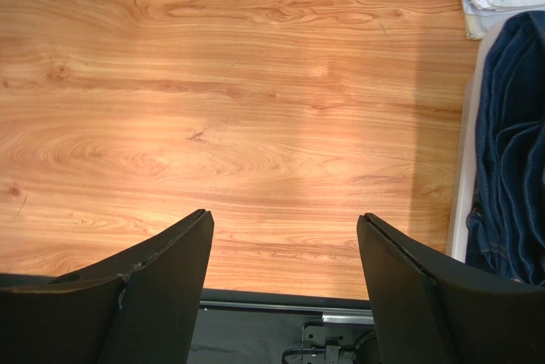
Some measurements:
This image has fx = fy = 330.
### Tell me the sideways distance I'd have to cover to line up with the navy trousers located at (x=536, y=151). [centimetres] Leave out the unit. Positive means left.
-19.7

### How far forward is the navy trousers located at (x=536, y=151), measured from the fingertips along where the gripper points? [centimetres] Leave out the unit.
9.6

